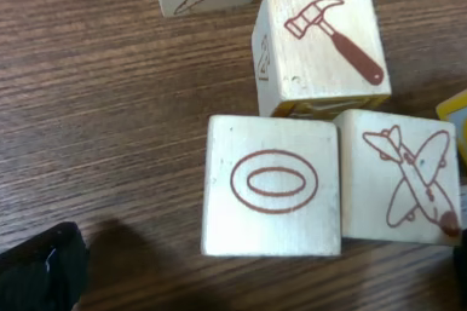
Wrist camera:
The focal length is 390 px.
Prompt: In the photo, does the airplane near x=407, y=179 lie right or left of the hammer cube near x=320, y=50? Format: JSON
Response: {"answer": "right"}

Prompt: Hey, if I want the gripper to keep clear of the hammer cube near x=320, y=50, should it head down or up in the picture? Format: JSON
Response: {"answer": "down"}

Prompt: The airplane near x=407, y=179 won't move. To reach it, does the hammer cube near x=320, y=50 go up or down in the image? Format: JSON
Response: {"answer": "down"}

